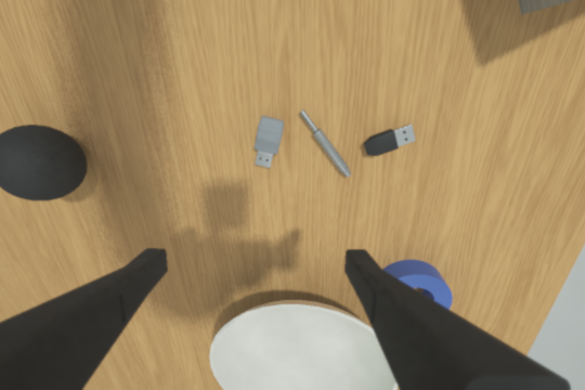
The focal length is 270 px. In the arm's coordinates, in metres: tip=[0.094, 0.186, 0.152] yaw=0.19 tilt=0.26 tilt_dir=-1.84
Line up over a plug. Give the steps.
Plug: pixel (268, 140)
Going straight down, the gripper lands at: (280, 176)
Offset right in the picture ≈ -0.008 m
Offset up in the picture ≈ 0.031 m
Picture right, in the arm's axes = (cos(yaw), sin(yaw)) = (cos(0.19), sin(0.19)) = (0.982, 0.189)
Picture up, in the arm's axes = (-sin(yaw), cos(yaw)) = (-0.189, 0.982)
Move = offset right · picture right + offset up · picture up = -0.008 · (0.982, 0.189) + 0.031 · (-0.189, 0.982) = (-0.014, 0.029) m
Target = tip + move = (0.094, 0.186) + (-0.014, 0.029) = (0.080, 0.215) m
Length of the move = √((-0.014)² + 0.029²) = 0.032 m
Already lined up (within 0.02 m)? 0.032 ≥ 0.02, so no
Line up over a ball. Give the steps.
Ball: pixel (36, 163)
Going straight down, the gripper lands at: (280, 176)
Offset right in the picture ≈ -0.159 m
Offset up in the picture ≈ 0.019 m
Picture right, in the arm's axes = (cos(yaw), sin(yaw)) = (cos(0.19), sin(0.19)) = (0.982, 0.189)
Picture up, in the arm's axes = (-sin(yaw), cos(yaw)) = (-0.189, 0.982)
Move = offset right · picture right + offset up · picture up = -0.159 · (0.982, 0.189) + 0.019 · (-0.189, 0.982) = (-0.160, -0.011) m
Target = tip + move = (0.094, 0.186) + (-0.160, -0.011) = (-0.066, 0.175) m
Length of the move = √((-0.160)² + (-0.011)²) = 0.160 m
Already lined up (within 0.02 m)? 0.160 ≥ 0.02, so no
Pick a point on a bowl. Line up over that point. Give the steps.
Bowl: pixel (299, 350)
Going straight down, the gripper lands at: (280, 176)
Offset right in the picture ≈ 0.025 m
Offset up in the picture ≈ -0.200 m
Picture right, in the arm's axes = (cos(yaw), sin(yaw)) = (cos(0.19), sin(0.19)) = (0.982, 0.189)
Picture up, in the arm's axes = (-sin(yaw), cos(yaw)) = (-0.189, 0.982)
Move = offset right · picture right + offset up · picture up = 0.025 · (0.982, 0.189) + (-0.200) · (-0.189, 0.982) = (0.062, -0.192) m
Target = tip + move = (0.094, 0.186) + (0.062, -0.192) = (0.156, -0.006) m
Length of the move = √(0.062² + (-0.192)²) = 0.202 m
Already lined up (within 0.02 m)? 0.202 ≥ 0.02, so no
